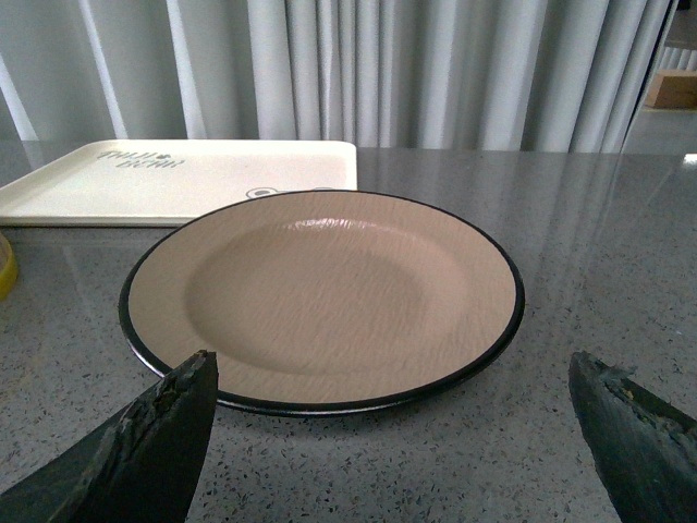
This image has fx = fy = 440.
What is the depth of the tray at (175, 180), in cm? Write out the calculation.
Actual size: about 38.4 cm
Edges: (9, 183), (356, 183)
Size in pixels = 356 - 9 = 347 px
Depth = focal length * actual size / size in pixels = 440 * 38.4 / 347 = 48.7 cm
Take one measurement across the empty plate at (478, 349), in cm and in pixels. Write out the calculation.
Actual size: about 20.5 cm
Edges: (120, 303), (524, 303)
Size in pixels = 524 - 120 = 404 px
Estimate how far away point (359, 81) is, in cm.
60.4
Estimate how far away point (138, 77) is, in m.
0.631
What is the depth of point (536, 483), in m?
0.187
